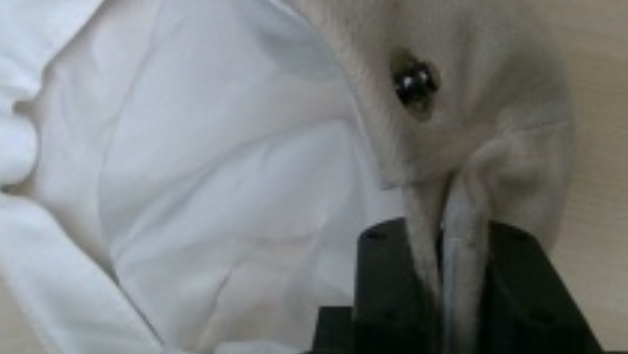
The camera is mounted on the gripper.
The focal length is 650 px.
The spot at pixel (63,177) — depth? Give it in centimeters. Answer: approx. 22.4 centimeters
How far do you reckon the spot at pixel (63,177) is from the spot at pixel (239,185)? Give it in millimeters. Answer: approx. 65 millimeters
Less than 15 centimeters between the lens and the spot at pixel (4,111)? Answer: nope
